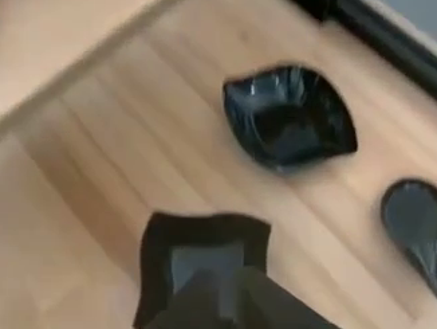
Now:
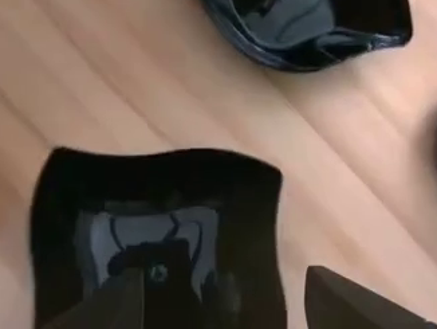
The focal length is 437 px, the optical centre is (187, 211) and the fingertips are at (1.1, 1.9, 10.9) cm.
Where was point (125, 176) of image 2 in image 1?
[189, 227]
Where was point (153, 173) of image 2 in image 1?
[205, 226]
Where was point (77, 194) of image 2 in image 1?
[165, 237]
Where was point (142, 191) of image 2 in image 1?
[198, 235]
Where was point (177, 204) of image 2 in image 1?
[218, 244]
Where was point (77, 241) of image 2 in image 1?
[165, 263]
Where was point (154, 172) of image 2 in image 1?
[206, 225]
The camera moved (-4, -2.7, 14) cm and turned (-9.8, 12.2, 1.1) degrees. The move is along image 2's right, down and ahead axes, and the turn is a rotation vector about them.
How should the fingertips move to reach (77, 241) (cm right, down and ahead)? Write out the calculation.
Match in image 1: (165, 263)
Lens distortion: small
Without the rotation = (165, 263) rotated by (9.8, -12.2, -1.1) degrees = (70, 190)
Parallax in y = 190 − 241 = -51 px
Pixels from centre = 190 − 211 = -21 px
Depth = (focal length × move down − pixels from centre × move ahead) ÷ parallax = (437 × (-2.7) − (-21) × 14) ÷ (-51) = (-1179.9 − (-294)) ÷ (-51) = -885.9 ÷ (-51) = 17.4 cm
Right of the camera = (x − centre x) × depth ÷ focal length = (77 − 187) × 17.4 ÷ 437 = -4.4 cm
Down from the camera = (y − centre y) × depth ÷ focal length = (241 − 211) × 17.4 ÷ 437 = 1.2 cm
Offset = (right, down, depth) − fingertips = (-4.4, 1.2, 17.4) − (1.1, 1.9, 10.9) = (-5.5, -0.7, 6.5) cm
Between the fingers? no
